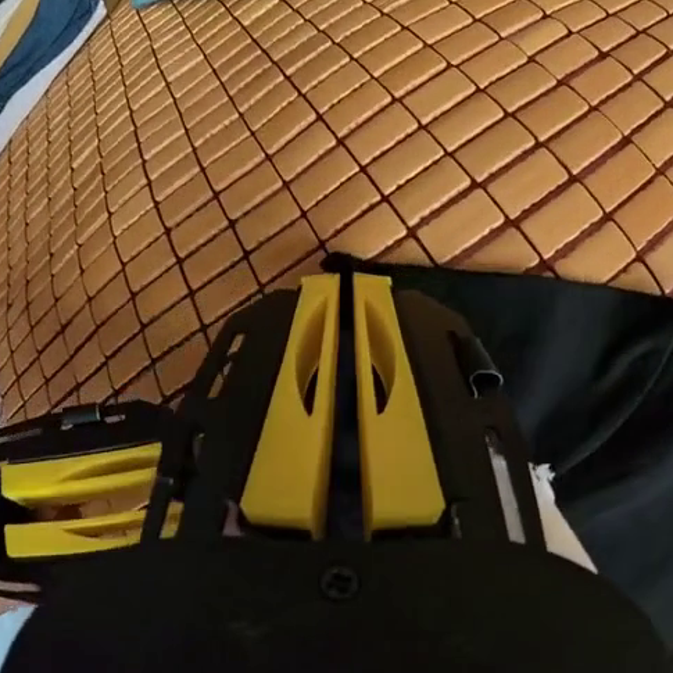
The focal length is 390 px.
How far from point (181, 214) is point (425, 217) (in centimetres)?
14.8

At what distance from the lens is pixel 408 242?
17.5 centimetres

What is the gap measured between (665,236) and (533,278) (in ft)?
0.232

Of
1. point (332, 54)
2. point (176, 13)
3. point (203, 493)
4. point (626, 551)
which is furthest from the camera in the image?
point (176, 13)

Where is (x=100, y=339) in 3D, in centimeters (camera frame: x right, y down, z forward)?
(-15.5, 0.6, 23.1)

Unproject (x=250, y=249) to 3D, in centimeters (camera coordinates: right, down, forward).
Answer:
(-4.6, -4.6, 20.2)

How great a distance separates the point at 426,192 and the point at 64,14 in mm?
487

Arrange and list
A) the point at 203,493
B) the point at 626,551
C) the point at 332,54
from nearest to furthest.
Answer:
the point at 203,493
the point at 626,551
the point at 332,54

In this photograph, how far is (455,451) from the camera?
0.230 ft

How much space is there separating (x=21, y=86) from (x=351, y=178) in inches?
19.27

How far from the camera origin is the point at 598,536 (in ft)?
0.438

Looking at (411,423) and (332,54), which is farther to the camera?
(332,54)

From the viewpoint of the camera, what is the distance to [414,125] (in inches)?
7.11

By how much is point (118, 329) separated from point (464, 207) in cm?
21.4

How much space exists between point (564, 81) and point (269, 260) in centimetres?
18.7

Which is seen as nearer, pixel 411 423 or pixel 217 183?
pixel 411 423

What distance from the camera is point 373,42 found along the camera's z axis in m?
0.196

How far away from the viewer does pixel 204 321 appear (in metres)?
0.204

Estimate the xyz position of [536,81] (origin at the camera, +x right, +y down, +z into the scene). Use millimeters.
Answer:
(108, -132, 161)

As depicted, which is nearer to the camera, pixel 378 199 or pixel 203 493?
pixel 203 493

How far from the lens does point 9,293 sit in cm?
28.9

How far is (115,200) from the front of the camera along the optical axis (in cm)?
24.8

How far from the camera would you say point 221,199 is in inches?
8.43
